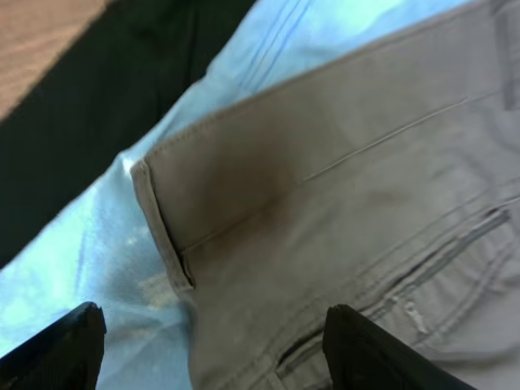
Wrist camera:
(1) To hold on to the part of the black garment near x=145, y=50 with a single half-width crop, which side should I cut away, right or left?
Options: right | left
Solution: right
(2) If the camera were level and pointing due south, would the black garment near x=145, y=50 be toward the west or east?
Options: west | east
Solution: east
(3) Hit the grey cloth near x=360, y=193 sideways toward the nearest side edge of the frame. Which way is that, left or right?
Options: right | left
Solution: right
